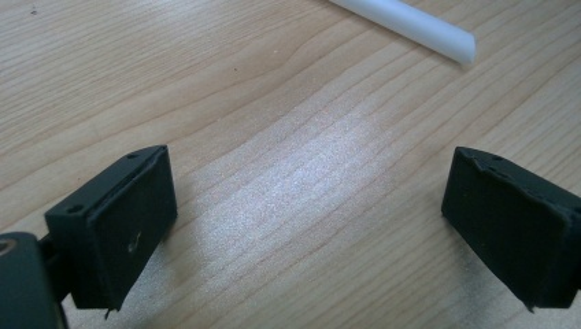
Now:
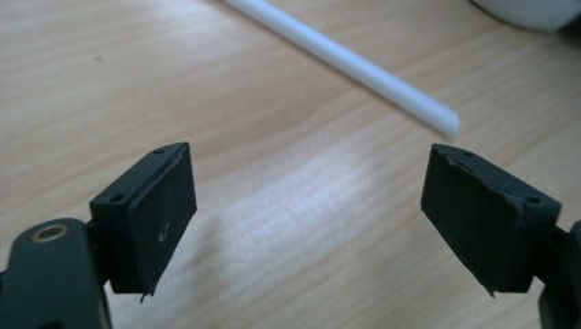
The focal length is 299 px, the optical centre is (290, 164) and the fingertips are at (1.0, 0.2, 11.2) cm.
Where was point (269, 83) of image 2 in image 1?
[241, 22]
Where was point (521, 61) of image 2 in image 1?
out of view
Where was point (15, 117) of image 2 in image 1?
out of view
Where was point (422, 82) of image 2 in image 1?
[427, 4]
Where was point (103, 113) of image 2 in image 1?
[44, 75]
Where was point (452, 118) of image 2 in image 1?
[467, 41]
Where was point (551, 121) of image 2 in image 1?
out of view
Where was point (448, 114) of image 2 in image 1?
[461, 37]
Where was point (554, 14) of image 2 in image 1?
out of view
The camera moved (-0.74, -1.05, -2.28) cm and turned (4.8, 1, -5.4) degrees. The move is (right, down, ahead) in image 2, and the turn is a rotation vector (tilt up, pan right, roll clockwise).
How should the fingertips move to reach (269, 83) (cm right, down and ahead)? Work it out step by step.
In image 1: (241, 22)
Lens distortion: small
With the camera's turn undone = (241, 22) rotated by (-4.8, -1, 5.4) degrees = (249, 47)
Disparity in y = 47 − 83 = -36 px
Pixels from centre = 47 − 164 = -117 px
Depth = (focal length × move down − pixels from centre × move ahead) / disparity = (299 × (-1.05) − (-117) × (-2.28)) / (-36) = (-313.95 − 266.76) / (-36) = -580.71 / (-36) = 16.1 cm
Right of the camera = (x − centre x) × depth / focal length = (269 − 290) × 16.1 / 299 = -1.1 cm
Down from the camera = (y − centre y) × depth / focal length = (83 − 164) × 16.1 / 299 = -4.4 cm
From the fingertips = (right, down, depth) − fingertips = (-1.1, -4.4, 16.1) − (1.0, 0.2, 11.2) = (-2.1, -4.6, 4.9) cm
Between the fingers? no
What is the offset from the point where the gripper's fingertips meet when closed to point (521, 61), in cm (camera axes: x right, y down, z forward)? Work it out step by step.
In image 1: out of view, so can't triangulate
Depth by eye ≈ 18.4 cm
Right of the camera ≈ 14.4 cm
Down from the camera ≈ -6.5 cm
From the fingertips = (right, down, depth) − fingertips = (14.4, -6.5, 18.4) − (1.0, 0.2, 11.2) = (13.4, -6.7, 7.2) cm
Between the fingers? no
